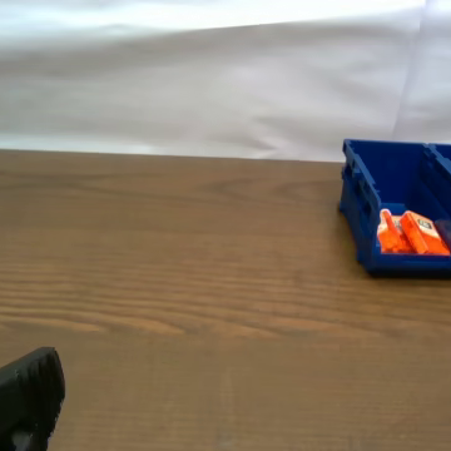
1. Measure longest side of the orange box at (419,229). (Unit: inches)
I'd guess 1.9 inches.
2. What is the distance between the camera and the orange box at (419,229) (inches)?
It's 15.2 inches away.
